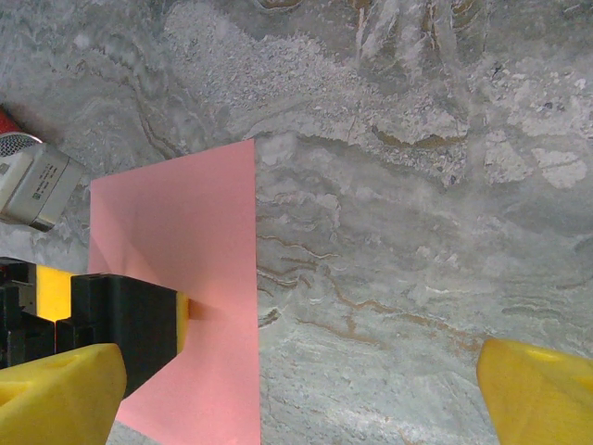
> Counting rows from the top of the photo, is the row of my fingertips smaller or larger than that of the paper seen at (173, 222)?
The row number is larger for the fingertips.
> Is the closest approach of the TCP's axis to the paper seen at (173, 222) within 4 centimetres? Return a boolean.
false
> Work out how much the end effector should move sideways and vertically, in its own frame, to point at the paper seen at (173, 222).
You'd move 8.5 centimetres left and 3.2 centimetres down.
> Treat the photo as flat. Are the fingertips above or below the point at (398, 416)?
In the photo, the fingertips are above the point at (398, 416).
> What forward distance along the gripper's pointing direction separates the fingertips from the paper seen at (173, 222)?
Looks like 15.4 centimetres.
